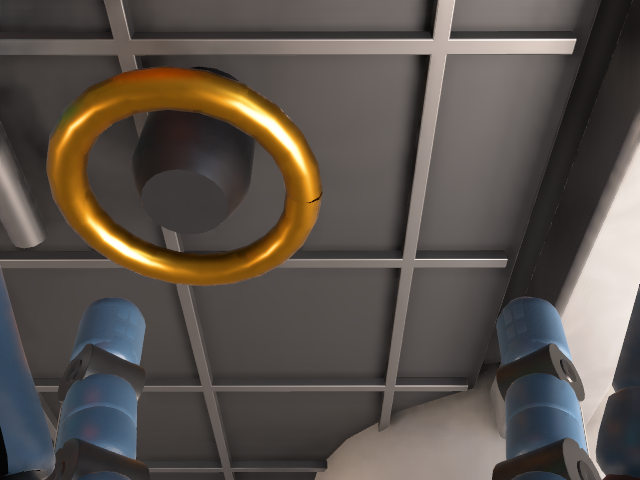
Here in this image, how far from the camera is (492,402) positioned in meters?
0.469

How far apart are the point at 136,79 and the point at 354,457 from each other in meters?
0.402

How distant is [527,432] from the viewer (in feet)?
0.450

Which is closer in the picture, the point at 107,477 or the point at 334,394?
the point at 107,477

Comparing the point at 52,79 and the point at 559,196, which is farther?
the point at 559,196

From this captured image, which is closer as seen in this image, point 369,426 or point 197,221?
point 197,221

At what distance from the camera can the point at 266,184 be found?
33.5 centimetres

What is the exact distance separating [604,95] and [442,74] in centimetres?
7.8

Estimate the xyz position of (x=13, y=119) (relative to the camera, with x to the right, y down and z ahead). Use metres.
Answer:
(-0.154, -0.061, 0.305)

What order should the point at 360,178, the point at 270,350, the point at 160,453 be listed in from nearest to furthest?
the point at 360,178 → the point at 270,350 → the point at 160,453

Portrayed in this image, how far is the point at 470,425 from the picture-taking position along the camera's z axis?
46.4 centimetres

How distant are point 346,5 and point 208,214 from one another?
0.109m

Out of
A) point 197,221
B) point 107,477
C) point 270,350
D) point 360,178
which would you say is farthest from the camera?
point 270,350

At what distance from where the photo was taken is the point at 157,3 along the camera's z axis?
0.264 m

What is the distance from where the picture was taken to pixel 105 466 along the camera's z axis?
5.05 inches

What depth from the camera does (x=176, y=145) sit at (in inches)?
9.67

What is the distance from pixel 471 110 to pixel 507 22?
0.046 metres

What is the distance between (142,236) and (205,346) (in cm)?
11.1

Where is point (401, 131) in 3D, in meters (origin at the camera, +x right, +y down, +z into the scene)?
(0.042, -0.056, 0.310)

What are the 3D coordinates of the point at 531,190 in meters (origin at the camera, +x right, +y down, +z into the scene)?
(0.118, -0.028, 0.338)

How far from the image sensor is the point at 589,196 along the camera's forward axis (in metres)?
0.299

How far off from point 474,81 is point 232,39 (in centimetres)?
11.6

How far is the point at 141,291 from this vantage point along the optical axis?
0.398m
